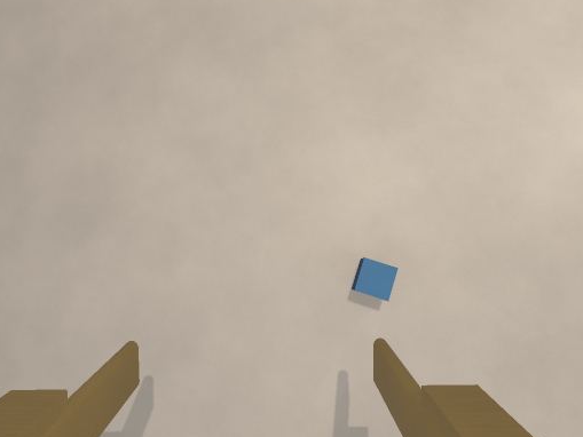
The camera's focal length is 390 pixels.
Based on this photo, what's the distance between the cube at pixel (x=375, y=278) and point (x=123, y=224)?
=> about 0.161 m
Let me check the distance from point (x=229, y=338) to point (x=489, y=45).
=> about 0.245 m
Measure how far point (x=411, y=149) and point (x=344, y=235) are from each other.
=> about 0.068 m
